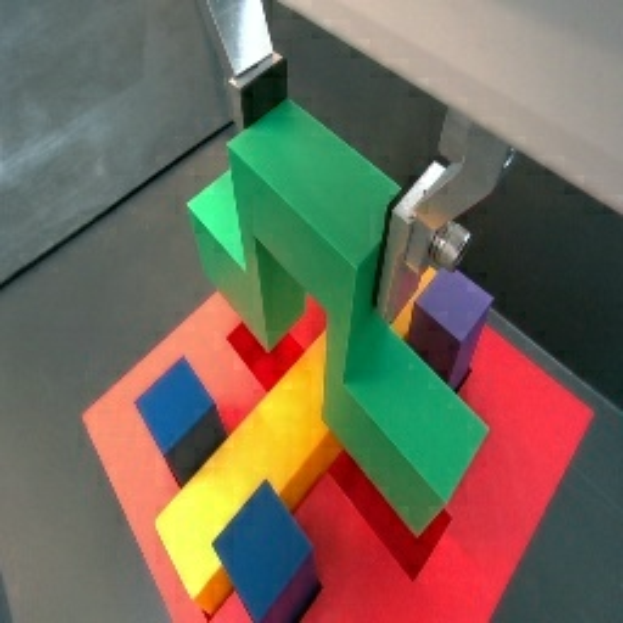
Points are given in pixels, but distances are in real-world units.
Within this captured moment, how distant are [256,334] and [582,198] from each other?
226mm

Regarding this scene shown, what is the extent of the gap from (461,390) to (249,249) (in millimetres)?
153

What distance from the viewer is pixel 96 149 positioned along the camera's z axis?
42.5cm

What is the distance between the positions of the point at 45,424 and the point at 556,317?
1.358 feet

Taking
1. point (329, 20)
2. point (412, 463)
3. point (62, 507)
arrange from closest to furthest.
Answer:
point (329, 20)
point (412, 463)
point (62, 507)

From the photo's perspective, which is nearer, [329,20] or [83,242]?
[329,20]

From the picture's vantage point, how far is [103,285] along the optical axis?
37.8cm

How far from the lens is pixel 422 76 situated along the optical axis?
2.95 inches

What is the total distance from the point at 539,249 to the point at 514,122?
25.9 cm

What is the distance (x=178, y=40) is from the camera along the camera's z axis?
0.468 meters

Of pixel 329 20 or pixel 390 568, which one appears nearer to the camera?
pixel 329 20

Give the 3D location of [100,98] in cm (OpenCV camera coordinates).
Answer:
(-23.2, -18.2, 42.9)

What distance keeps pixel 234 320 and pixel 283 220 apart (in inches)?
6.15

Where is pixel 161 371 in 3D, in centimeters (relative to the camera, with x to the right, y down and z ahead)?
(-9.9, 3.1, 26.2)

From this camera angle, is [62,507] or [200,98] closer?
[62,507]

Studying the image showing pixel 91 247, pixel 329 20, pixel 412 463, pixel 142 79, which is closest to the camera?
pixel 329 20

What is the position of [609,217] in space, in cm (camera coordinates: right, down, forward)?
(19.7, -4.5, 24.3)

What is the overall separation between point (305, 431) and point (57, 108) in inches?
15.88

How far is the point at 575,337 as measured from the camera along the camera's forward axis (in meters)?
0.285

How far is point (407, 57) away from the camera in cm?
7.5

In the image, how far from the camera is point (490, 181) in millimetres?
91

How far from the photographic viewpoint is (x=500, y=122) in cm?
6.8

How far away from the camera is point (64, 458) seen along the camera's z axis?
0.295 meters
